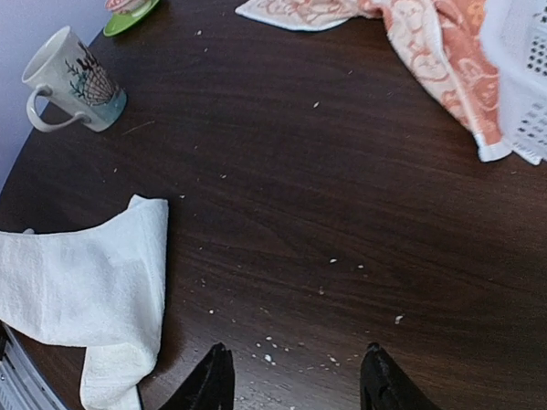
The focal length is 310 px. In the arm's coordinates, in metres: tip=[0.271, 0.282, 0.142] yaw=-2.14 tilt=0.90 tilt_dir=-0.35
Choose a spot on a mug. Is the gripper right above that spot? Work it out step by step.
Mug: pixel (63, 72)
Where the gripper would land: (344, 344)
Gap right in the image ≈ -0.278 m
Gap up in the image ≈ 0.262 m
Image right, in the arm's axes = (cos(yaw), sin(yaw)) = (cos(-2.14), sin(-2.14)) = (-0.539, -0.842)
Image up, in the arm's axes = (-sin(yaw), cos(yaw)) = (0.842, -0.539)
Move = gap right · image right + gap up · image up = -0.278 · (-0.539, -0.842) + 0.262 · (0.842, -0.539) = (0.370, 0.093) m
Target = tip + move = (0.271, 0.282) + (0.370, 0.093) = (0.641, 0.375) m
Distance to move = √(0.370² + 0.093²) = 0.382 m
Lined up (within 0.02 m)? 0.382 ≥ 0.02, so no
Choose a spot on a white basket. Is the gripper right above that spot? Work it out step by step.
White basket: pixel (530, 26)
Where the gripper would land: (344, 344)
Gap right in the image ≈ 0.257 m
Gap up in the image ≈ 0.284 m
Image right, in the arm's axes = (cos(yaw), sin(yaw)) = (cos(-2.14), sin(-2.14)) = (-0.539, -0.842)
Image up, in the arm's axes = (-sin(yaw), cos(yaw)) = (0.842, -0.539)
Move = gap right · image right + gap up · image up = 0.257 · (-0.539, -0.842) + 0.284 · (0.842, -0.539) = (0.101, -0.369) m
Target = tip + move = (0.271, 0.282) + (0.101, -0.369) = (0.372, -0.087) m
Distance to move = √(0.101² + (-0.369)²) = 0.383 m
Lined up (within 0.02 m)? 0.383 ≥ 0.02, so no
